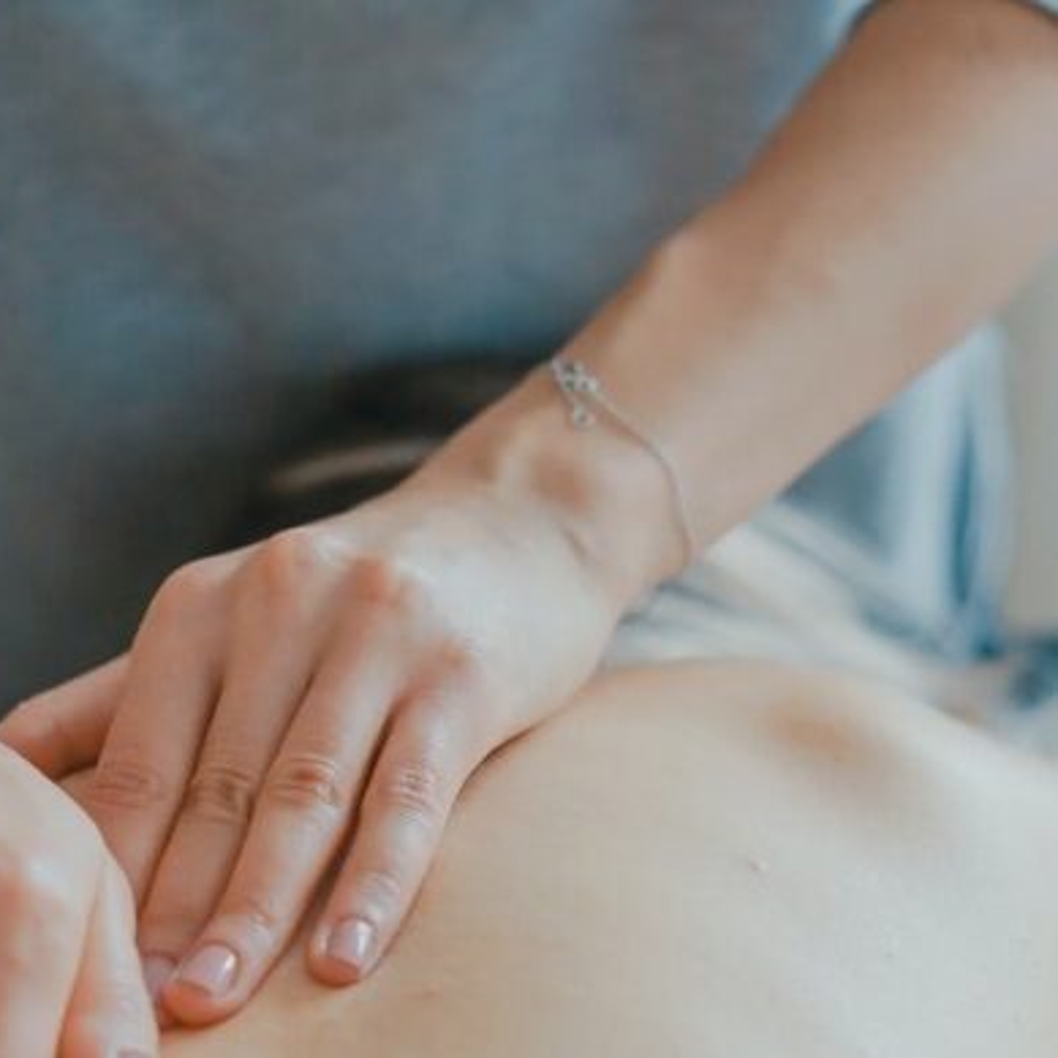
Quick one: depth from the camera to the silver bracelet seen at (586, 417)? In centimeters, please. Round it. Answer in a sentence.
The silver bracelet seen at (586, 417) sits about 82 cm away.
